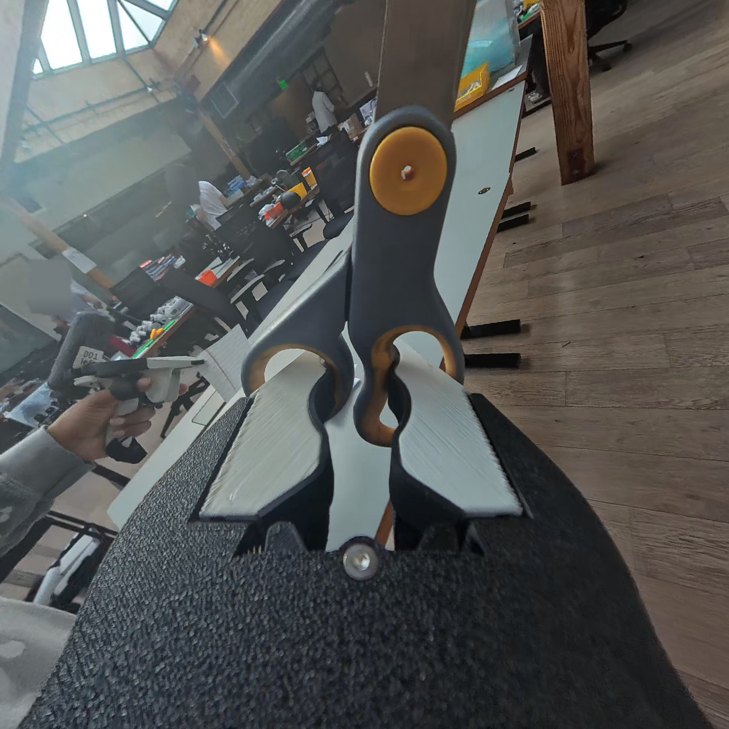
**Question:** How far off is the spot at (35, 45) from whoever took this picture, in m? Digits only.
**Answer:** 2.82

**Question:** How far off is the spot at (573, 7) from whoever took this picture, in m? Digits only.
**Answer:** 1.54

**Question:** How far off is the spot at (95, 38) from whoever took this picture, in m? Digits only.
**Answer:** 4.77

**Question:** How far off is the spot at (391, 51) from whoever took this picture, in m? Digits only.
**Answer:** 0.06

